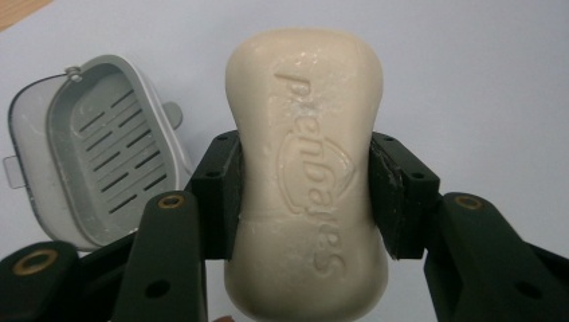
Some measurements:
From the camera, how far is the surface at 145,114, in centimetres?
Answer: 18 cm from the camera.
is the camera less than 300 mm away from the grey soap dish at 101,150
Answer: Yep
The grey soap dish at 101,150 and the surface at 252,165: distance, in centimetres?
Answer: The distance is about 16 cm.
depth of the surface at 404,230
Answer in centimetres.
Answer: 7 cm.
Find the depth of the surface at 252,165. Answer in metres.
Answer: 0.08 m from the camera.
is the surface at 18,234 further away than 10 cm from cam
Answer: Yep
